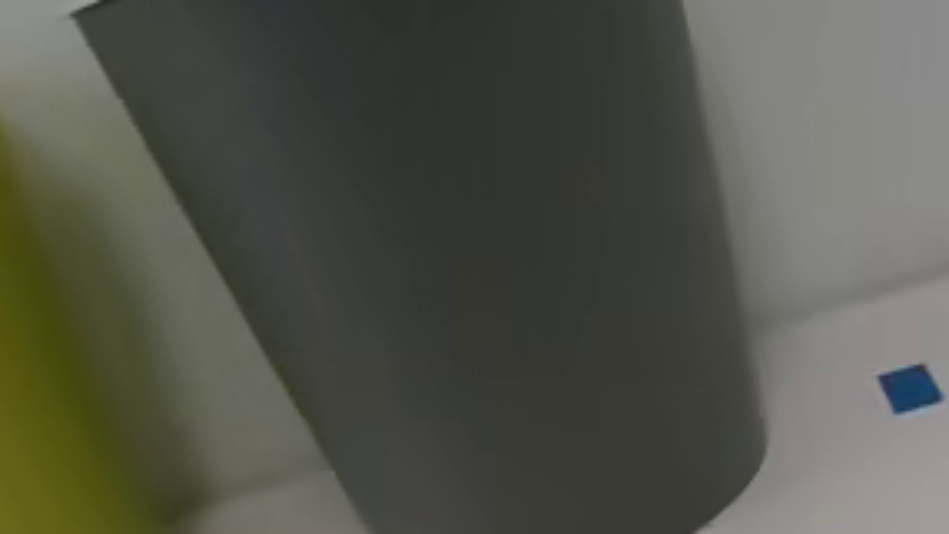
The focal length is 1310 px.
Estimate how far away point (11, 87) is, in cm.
55.3
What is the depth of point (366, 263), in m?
0.39
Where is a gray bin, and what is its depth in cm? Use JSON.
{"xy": [472, 187], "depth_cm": 38.0}
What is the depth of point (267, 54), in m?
0.36
